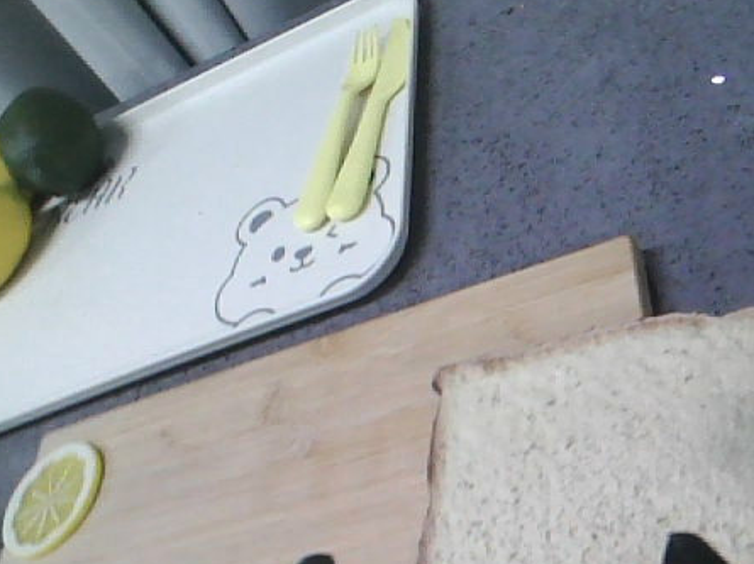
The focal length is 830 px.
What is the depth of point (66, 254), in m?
0.572
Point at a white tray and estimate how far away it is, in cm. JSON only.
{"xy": [182, 261], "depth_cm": 50.3}
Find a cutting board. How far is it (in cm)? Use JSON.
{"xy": [287, 456], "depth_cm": 35.3}
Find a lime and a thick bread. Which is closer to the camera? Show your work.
Lime: at (49, 139), depth ≈ 57.3 cm
Thick bread: at (595, 444), depth ≈ 27.0 cm
Compare the depths: 27.0 < 57.3
Closer to the camera: thick bread
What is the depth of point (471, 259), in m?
0.394
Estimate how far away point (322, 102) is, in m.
0.532
